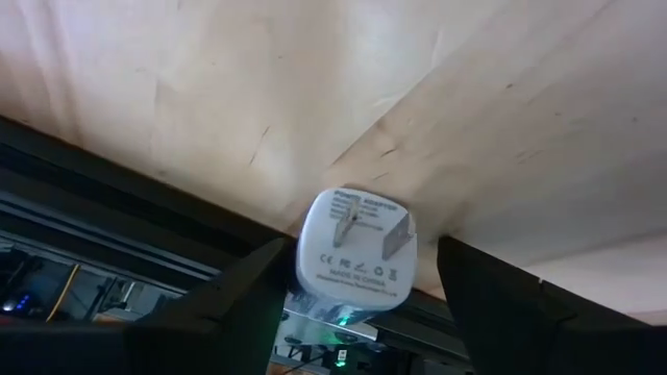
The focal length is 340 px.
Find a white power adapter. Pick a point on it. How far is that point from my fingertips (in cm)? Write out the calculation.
Where the fingertips would meet: at (367, 249), depth ~ 11.0 cm
White power adapter: at (357, 240), depth ~ 8.7 cm
Forward = object depth - fingertip depth = 8.7 - 11.0 = -2.3 cm
Right of the fingertips ~ -0.5 cm
Down from the fingertips ~ -0.6 cm
Total distance = sqrt(forward**2 + right**2 + down**2) = sqrt((-2.3)**2 + (-0.5)**2 + (-0.6)**2) = 2.4 cm
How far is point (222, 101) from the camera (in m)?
0.07
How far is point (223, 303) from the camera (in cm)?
6.3
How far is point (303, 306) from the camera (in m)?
0.10
